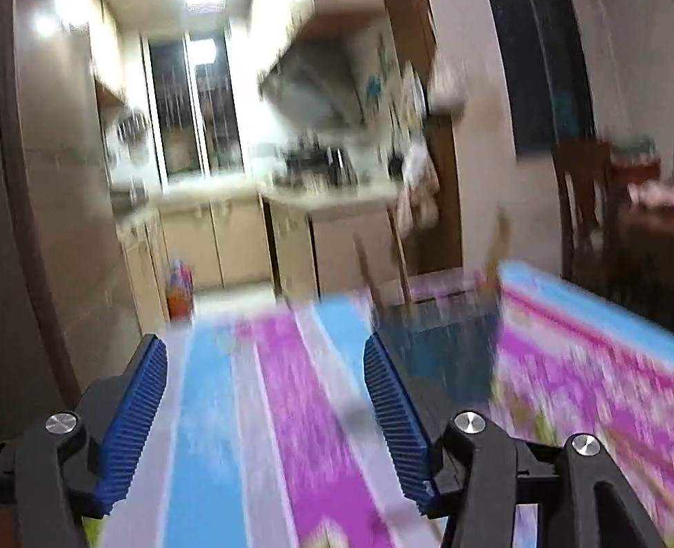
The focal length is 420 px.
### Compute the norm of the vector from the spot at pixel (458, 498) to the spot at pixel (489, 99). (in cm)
approximately 189.8 cm

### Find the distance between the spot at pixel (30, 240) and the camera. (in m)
approximately 0.676 m

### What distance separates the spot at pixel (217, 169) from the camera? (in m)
approximately 3.547 m

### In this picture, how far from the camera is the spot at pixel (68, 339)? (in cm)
approximately 76.5 cm

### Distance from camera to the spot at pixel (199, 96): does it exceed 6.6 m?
no

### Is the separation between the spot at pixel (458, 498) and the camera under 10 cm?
yes

